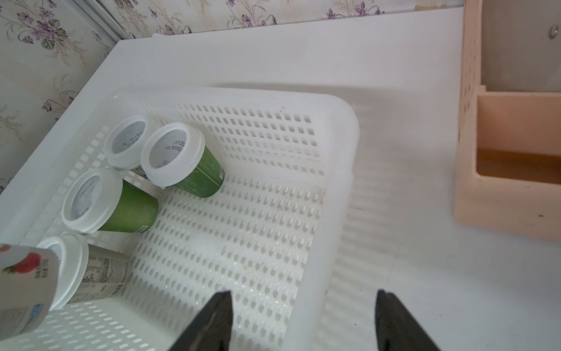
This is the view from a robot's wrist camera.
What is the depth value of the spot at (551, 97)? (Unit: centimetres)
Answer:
I'd say 16.2 cm.
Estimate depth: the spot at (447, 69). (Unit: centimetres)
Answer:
Around 29.8 cm.
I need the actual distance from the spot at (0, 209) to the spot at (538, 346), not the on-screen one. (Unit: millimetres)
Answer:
~815 mm
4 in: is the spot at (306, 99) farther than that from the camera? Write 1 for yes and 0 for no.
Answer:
1
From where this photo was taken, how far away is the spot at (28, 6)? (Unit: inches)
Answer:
Maybe 23.2 in.
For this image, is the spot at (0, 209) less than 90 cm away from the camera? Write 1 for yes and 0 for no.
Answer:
1
